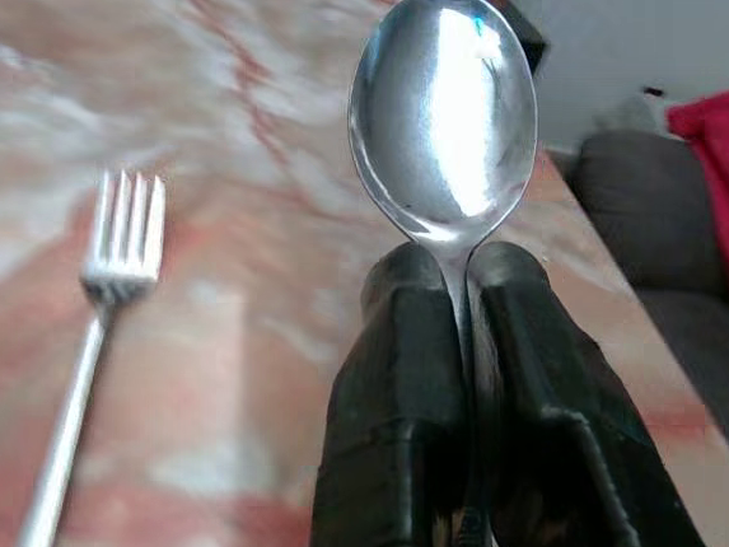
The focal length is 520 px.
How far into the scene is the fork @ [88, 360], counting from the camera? Around 15.7cm.
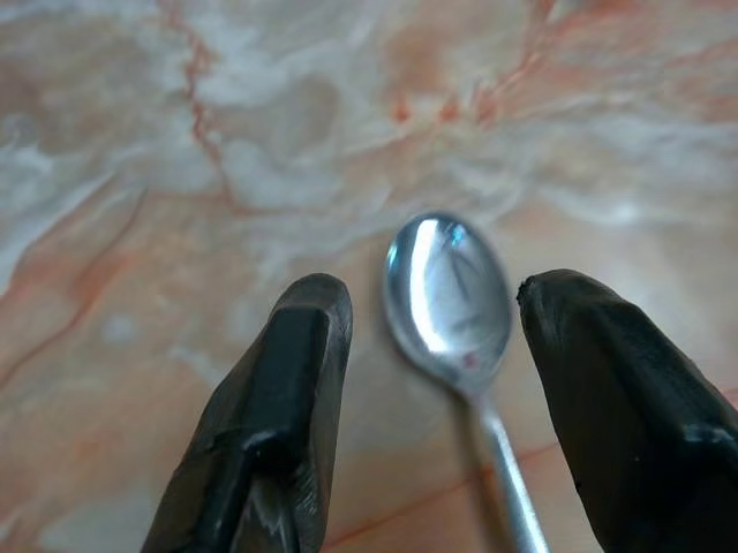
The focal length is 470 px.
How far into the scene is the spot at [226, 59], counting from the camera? Around 25.6cm.
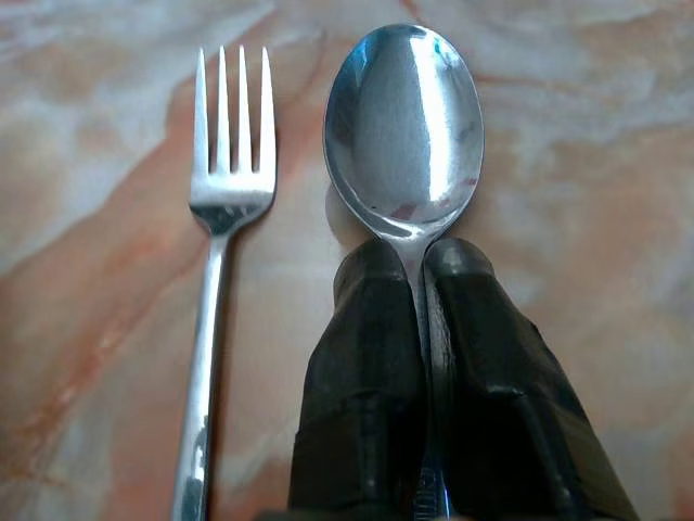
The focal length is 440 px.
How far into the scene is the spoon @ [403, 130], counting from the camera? Around 11.8cm.
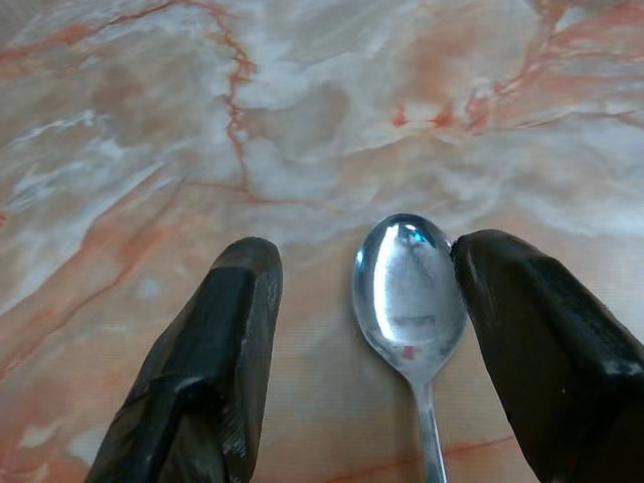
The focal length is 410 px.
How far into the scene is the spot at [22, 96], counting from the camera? Around 33.2cm.
